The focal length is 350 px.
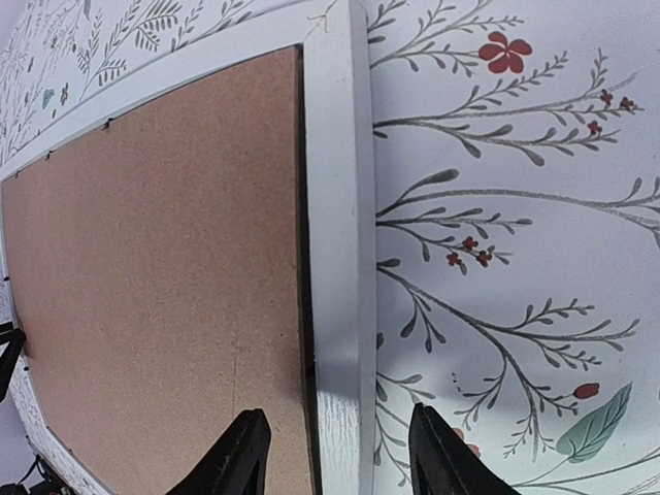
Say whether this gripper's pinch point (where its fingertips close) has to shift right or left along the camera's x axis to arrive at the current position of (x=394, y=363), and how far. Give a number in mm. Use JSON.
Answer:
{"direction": "right", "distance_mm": 19}

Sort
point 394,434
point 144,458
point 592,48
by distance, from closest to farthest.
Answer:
1. point 592,48
2. point 394,434
3. point 144,458

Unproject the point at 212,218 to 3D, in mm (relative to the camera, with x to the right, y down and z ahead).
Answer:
(-43, -10, 123)

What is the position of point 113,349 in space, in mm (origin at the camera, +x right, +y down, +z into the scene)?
(-128, 61, 173)

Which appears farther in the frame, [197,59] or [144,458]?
[144,458]

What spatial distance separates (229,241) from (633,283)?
0.427 ft

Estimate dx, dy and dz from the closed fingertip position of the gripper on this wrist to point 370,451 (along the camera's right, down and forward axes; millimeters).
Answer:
(13, 23, 20)

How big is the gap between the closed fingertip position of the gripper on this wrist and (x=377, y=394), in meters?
0.024

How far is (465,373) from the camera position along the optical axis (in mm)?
98

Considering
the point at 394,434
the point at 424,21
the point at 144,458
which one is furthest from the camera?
the point at 144,458

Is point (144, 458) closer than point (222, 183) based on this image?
No

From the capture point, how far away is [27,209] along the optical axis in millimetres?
229

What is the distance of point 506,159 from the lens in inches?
3.39

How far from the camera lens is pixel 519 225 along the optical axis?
0.285 feet

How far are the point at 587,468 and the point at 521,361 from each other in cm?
5.3

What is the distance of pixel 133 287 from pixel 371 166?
0.128 meters

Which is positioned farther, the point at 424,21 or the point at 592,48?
the point at 424,21

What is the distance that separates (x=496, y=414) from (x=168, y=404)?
151mm

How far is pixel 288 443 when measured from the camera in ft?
0.397

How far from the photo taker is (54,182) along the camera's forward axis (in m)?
0.192

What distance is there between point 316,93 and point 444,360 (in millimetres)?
90

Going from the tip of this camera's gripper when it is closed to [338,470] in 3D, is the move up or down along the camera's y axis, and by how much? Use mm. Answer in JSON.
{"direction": "down", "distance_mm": 31}

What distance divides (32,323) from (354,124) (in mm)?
366

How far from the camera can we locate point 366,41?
0.097 meters

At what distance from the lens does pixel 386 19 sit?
0.310 feet

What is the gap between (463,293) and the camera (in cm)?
9.6

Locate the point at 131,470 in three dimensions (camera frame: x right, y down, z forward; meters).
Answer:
(-0.153, 0.172, 0.200)
